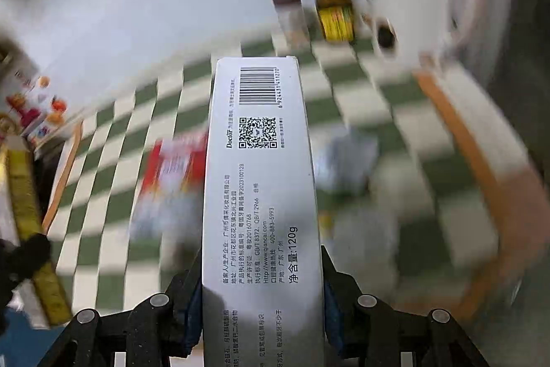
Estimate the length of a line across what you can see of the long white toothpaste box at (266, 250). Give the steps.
True size: about 4.4 cm
Endpoints: (201, 253), (320, 249)
Size in the image = sqrt((320 - 201)^2 + (253 - 249)^2) = 119 px
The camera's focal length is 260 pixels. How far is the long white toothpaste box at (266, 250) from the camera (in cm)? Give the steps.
Depth = focal length * true size / size in the image = 260 * 4.4 / 119 = 9.6 cm
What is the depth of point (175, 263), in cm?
28.2
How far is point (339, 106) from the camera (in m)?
0.320
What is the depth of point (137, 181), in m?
0.371
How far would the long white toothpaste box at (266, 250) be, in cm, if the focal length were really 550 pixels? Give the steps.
Depth = focal length * true size / size in the image = 550 * 4.4 / 119 = 20.3 cm
